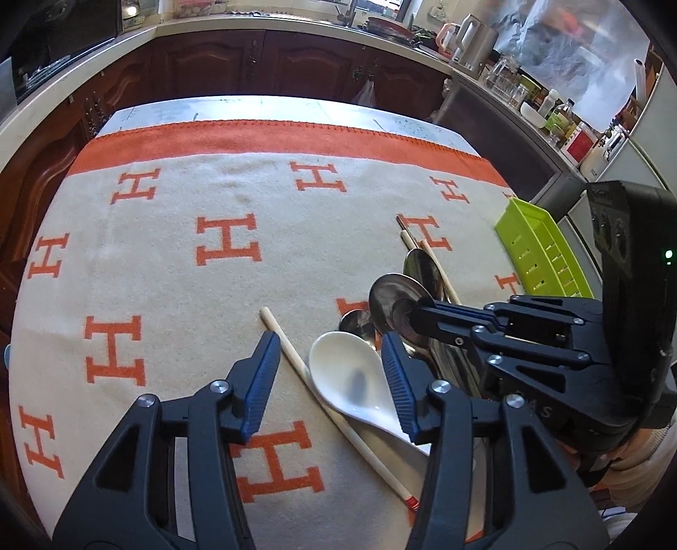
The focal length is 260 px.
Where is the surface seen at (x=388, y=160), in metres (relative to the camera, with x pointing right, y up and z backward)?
(0.068, 0.127, -0.290)

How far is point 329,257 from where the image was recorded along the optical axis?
188 millimetres

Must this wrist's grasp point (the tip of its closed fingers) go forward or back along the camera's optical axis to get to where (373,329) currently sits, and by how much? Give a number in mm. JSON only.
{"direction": "forward", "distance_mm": 26}

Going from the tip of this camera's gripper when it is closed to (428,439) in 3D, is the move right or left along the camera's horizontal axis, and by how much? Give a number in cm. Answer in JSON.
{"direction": "right", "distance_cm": 2.9}

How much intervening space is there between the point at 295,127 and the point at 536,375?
0.322 m

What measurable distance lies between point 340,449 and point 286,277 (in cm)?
11.3

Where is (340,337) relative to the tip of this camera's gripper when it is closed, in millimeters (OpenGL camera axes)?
(5, -5, -10)

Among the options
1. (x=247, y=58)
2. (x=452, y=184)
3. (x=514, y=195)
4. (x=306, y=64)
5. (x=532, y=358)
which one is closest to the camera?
(x=532, y=358)

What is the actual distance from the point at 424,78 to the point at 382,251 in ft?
3.211

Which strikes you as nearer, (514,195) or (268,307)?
(268,307)

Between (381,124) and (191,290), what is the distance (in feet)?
1.184

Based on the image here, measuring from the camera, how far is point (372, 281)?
0.186 meters

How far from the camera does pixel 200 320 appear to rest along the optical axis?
0.455 feet

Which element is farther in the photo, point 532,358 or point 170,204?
point 170,204

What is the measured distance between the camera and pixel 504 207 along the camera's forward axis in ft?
1.074

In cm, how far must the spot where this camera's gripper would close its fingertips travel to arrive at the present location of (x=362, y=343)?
2.3

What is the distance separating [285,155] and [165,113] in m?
0.204

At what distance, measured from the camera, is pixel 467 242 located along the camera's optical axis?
246 millimetres

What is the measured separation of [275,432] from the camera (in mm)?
116

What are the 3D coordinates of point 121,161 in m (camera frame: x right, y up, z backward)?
(-0.217, 0.107, -0.187)

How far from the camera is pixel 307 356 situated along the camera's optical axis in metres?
0.145

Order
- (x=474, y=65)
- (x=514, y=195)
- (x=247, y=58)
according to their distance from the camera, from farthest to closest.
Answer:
(x=474, y=65)
(x=247, y=58)
(x=514, y=195)

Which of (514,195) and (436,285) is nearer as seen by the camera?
(436,285)

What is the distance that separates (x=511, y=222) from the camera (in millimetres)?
252

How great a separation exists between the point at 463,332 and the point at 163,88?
0.950m

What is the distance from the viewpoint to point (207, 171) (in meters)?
0.205

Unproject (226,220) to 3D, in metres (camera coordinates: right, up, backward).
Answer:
(-0.079, 0.034, -0.182)
